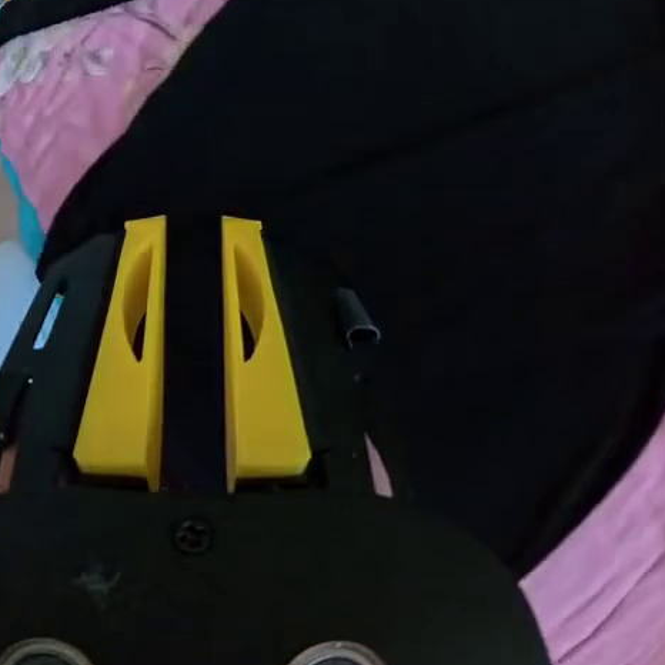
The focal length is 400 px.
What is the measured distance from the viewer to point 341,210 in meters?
0.212

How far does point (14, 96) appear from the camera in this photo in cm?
26.1

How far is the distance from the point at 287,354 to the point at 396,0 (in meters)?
0.243

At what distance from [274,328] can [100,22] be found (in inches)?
14.29

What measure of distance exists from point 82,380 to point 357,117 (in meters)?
0.201

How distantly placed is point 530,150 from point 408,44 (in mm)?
93

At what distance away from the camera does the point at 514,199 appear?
19.8 centimetres

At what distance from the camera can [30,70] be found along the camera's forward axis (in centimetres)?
25.4

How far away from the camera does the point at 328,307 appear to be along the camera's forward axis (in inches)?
3.66

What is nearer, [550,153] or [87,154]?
[550,153]

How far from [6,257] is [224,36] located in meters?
0.283

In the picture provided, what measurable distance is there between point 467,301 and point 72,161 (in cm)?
30.0

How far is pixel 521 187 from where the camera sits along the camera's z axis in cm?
19.7

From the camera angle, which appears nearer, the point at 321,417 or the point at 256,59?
the point at 321,417

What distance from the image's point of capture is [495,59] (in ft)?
0.645

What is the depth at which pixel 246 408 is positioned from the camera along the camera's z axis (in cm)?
7.2

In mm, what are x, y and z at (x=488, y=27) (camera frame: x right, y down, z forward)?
(110, -169, 195)

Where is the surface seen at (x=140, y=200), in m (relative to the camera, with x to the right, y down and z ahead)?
(-0.119, -0.081, 0.221)

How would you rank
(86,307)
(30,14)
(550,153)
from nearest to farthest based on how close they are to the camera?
(86,307)
(550,153)
(30,14)

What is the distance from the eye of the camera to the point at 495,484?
0.648 feet

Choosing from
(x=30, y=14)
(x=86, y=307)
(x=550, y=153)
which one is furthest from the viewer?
(x=30, y=14)

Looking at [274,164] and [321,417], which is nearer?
[321,417]

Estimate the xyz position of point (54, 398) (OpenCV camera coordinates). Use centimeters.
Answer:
(-4.8, 1.5, 6.1)
